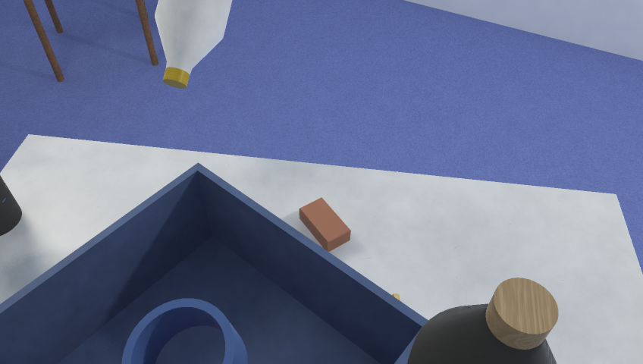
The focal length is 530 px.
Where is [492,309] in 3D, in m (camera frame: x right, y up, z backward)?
(0.082, -0.061, -0.256)

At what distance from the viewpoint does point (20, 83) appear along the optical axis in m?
2.171

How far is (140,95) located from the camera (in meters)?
2.134

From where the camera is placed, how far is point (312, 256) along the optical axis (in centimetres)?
51.1

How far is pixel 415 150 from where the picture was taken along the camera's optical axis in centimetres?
194.6

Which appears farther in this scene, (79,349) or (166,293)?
(166,293)

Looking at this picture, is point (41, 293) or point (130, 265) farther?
point (130, 265)

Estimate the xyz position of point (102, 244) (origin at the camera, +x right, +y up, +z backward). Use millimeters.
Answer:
(-210, -60, -512)

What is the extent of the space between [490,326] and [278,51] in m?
2.212

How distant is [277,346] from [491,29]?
2.303 m

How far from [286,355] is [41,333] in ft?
0.778

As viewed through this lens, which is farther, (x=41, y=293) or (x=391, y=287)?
(x=391, y=287)

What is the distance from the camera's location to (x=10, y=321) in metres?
0.468

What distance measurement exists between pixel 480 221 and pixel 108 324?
45.9cm

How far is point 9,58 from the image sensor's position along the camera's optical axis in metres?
2.286

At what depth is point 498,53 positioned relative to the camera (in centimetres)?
237.5

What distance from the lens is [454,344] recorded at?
0.285 m
